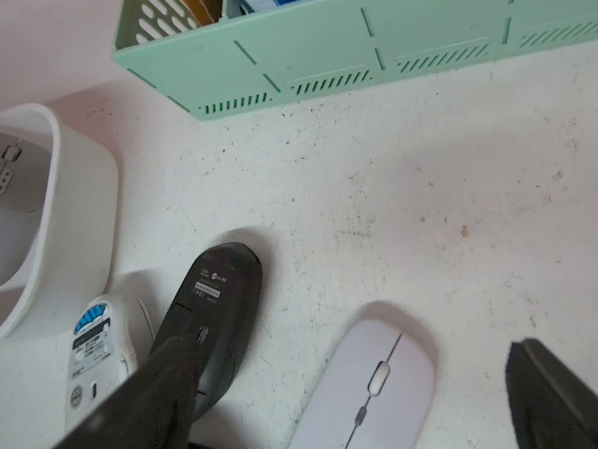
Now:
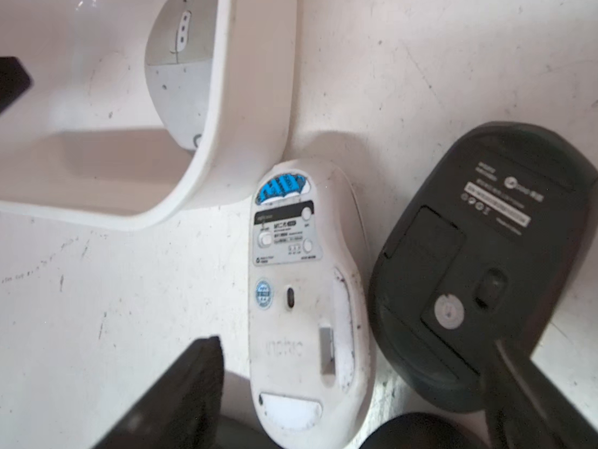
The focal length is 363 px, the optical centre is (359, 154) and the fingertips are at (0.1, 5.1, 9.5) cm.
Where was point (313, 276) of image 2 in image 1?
[108, 367]
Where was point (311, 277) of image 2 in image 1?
[107, 369]
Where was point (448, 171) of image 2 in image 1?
[188, 278]
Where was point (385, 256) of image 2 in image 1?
[155, 341]
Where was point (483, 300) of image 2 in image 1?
[199, 344]
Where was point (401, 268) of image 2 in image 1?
[160, 344]
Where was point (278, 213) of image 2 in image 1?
[88, 335]
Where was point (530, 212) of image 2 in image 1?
[220, 288]
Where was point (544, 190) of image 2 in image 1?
[226, 275]
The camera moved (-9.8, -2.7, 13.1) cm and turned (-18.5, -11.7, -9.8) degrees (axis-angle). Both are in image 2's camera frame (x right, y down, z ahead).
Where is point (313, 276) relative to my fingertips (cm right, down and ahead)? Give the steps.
Match in image 1: (108, 367)
Lens distortion: small
Without the rotation = (108, 367) rotated by (18.5, 11.7, 9.8) degrees = (207, 188)
Shift in x = 207 - 313 = -106 px
Pixels from centre = 207 - 359 = -152 px
Depth = (focal length × move right - pixels from centre × move ahead) / shift = (363 × (-9.8) - (-152) × 13.1) / (-106) = (-3557.4 - (-1991.2)) / (-106) = -1566.2 / (-106) = 14.8 cm
Right of the camera ≈ -1.9 cm
Down from the camera ≈ 4.6 cm
From the fingertips = (right, down, depth) - fingertips = (-1.9, 4.6, 14.8) - (0.1, 5.1, 9.5) = (-2.0, -0.5, 5.3) cm
Is that point where the fingertips would close? no
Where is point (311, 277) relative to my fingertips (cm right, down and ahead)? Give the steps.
Match in image 1: (107, 369)
Lens distortion: small
Without the rotation = (107, 369) rotated by (18.5, 11.7, 9.8) degrees = (206, 189)
Shift in x = 206 - 311 = -105 px
Pixels from centre = 206 - 359 = -153 px
Depth = (focal length × move right - pixels from centre × move ahead) / shift = (363 × (-9.8) - (-153) × 13.1) / (-105) = (-3557.4 - (-2004.3)) / (-105) = -1553.1 / (-105) = 14.8 cm
Right of the camera ≈ -2.0 cm
Down from the camera ≈ 4.7 cm
From the fingertips = (right, down, depth) - fingertips = (-2.0, 4.7, 14.8) - (0.1, 5.1, 9.5) = (-2.1, -0.4, 5.3) cm
Is that point where the fingertips would close? no
